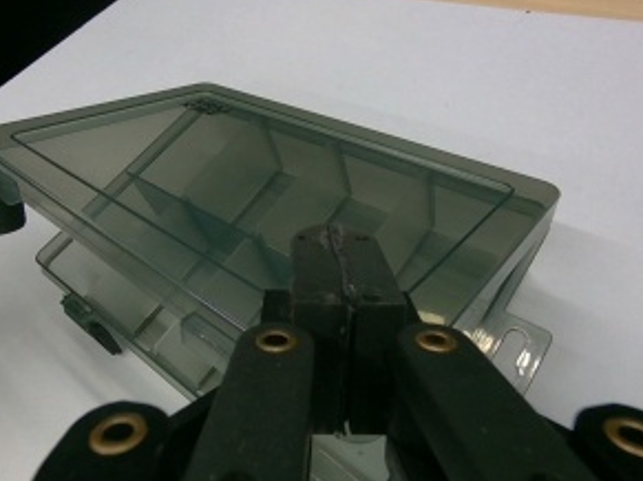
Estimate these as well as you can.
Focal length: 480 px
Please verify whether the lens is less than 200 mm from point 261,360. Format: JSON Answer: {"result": true}
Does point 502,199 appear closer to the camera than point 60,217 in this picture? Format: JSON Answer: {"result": false}
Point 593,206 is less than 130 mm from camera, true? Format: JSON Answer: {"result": false}
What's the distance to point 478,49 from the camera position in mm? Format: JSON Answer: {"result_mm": 315}
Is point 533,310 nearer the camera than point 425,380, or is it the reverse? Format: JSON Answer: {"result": "point 425,380"}
